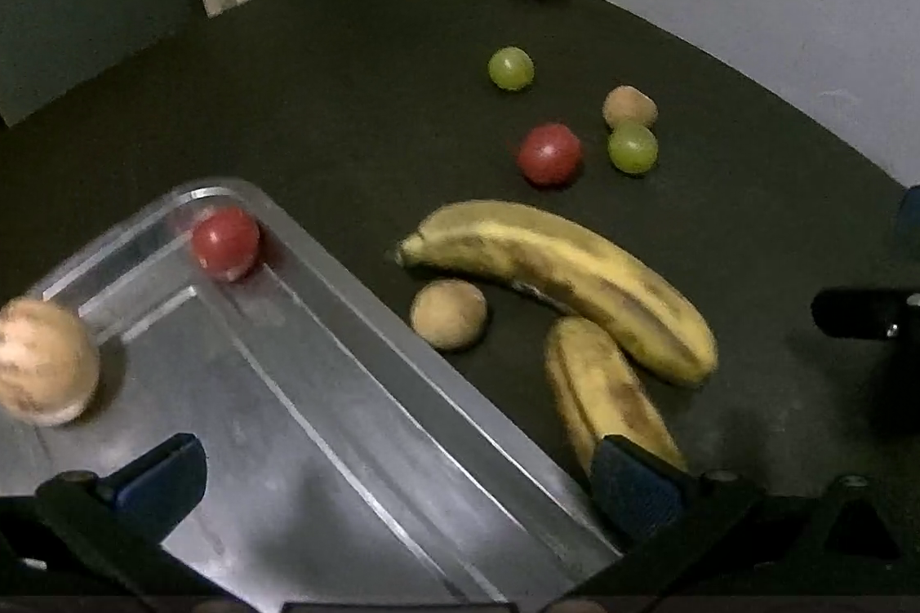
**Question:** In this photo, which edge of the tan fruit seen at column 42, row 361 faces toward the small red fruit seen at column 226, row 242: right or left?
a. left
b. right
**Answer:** b.

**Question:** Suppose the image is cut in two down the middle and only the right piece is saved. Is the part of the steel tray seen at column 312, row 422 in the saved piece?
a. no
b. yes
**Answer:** a.

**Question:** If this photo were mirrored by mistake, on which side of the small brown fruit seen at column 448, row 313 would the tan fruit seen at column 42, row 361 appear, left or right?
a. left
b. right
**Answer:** b.

